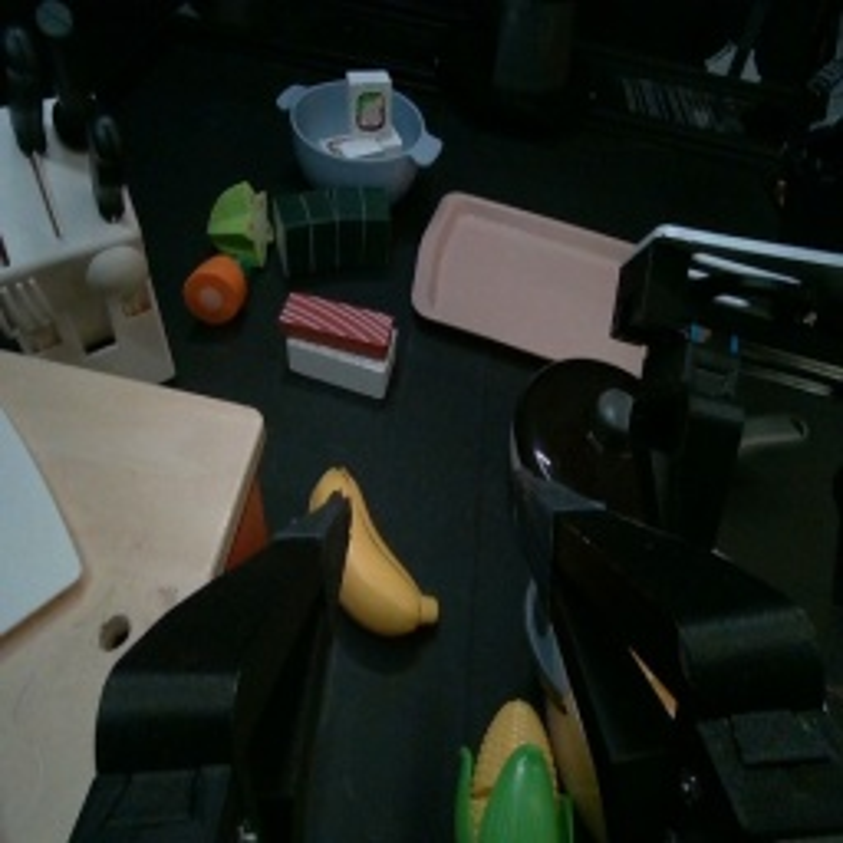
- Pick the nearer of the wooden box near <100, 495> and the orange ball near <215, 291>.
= wooden box
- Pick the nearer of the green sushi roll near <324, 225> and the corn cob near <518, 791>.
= corn cob
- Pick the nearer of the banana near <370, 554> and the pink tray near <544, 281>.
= banana
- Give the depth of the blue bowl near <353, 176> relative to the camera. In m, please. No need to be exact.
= 0.46
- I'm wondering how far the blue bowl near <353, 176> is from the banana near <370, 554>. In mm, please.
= 285
